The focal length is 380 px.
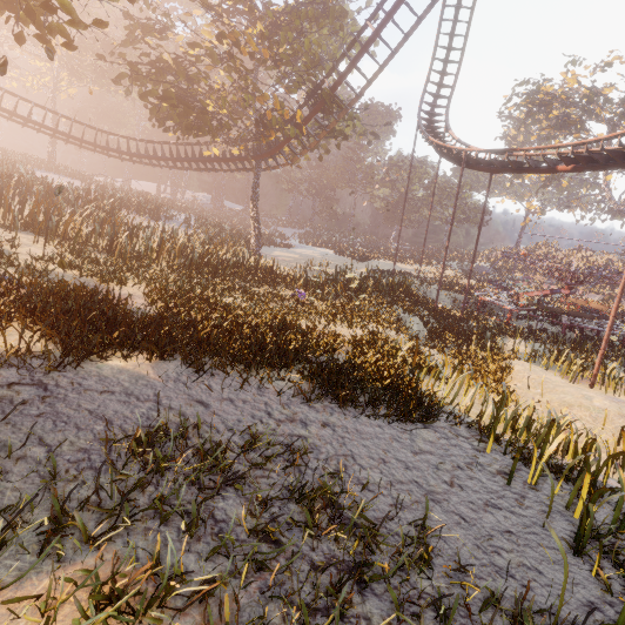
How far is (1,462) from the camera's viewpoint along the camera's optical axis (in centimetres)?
379

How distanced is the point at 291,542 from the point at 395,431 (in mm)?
3439

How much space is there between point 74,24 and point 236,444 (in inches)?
432

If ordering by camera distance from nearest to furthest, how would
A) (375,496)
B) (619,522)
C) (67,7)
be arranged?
(375,496) → (619,522) → (67,7)

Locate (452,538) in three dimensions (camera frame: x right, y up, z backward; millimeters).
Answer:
(1578, -2518, -4168)

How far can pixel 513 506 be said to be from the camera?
4999 mm

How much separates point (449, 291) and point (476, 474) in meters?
24.1

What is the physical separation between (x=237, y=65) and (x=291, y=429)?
2303 centimetres

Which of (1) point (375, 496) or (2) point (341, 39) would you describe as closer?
(1) point (375, 496)

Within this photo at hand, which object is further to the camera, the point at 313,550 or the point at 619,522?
the point at 619,522

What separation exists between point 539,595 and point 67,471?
4.79 meters

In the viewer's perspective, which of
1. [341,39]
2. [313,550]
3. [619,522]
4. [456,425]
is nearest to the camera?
[313,550]

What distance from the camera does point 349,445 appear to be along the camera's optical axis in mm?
5580

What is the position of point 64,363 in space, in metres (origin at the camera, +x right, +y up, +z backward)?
(-3.58, -0.73, -5.74)

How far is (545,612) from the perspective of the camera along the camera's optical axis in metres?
3.48

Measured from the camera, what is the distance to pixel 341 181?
7231cm

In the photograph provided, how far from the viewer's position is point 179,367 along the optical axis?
268 inches

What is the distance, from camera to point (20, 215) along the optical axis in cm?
1633

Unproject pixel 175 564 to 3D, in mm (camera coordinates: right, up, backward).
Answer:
(-991, -1844, -2887)

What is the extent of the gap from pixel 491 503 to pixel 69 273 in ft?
37.4

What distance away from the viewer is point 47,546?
300 centimetres

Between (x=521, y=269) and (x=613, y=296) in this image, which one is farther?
(x=521, y=269)

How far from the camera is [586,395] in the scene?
38.7ft
